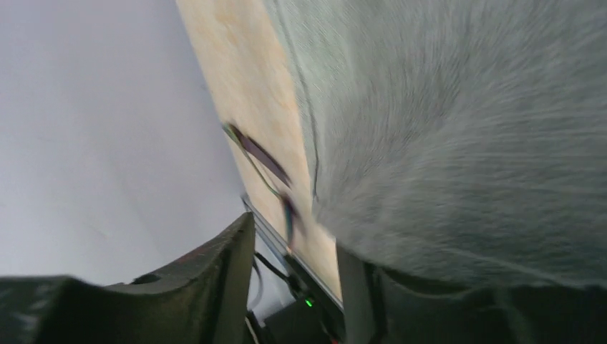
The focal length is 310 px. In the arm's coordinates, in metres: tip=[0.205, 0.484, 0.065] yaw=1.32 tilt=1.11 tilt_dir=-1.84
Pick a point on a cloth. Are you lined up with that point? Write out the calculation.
Cloth: pixel (452, 89)
Spot straight below the gripper: (364, 188)
Error right in the image ≈ 0.025 m
Error up in the image ≈ 0.075 m
Image right, in the arm's axes = (cos(yaw), sin(yaw)) = (cos(1.32), sin(1.32)) = (0.248, 0.969)
Image up, in the arm's axes = (-sin(yaw), cos(yaw)) = (-0.969, 0.248)
Move = error right × image right + error up × image up = 0.025 × (0.248, 0.969) + 0.075 × (-0.969, 0.248) = (-0.066, 0.043) m
New position = tip + move = (0.205, 0.484) + (-0.066, 0.043) = (0.139, 0.527) m
Distance to move = √((-0.066)² + 0.043²) = 0.079 m
Lined up (within 0.02 m)? 0.079 ≥ 0.02, so no
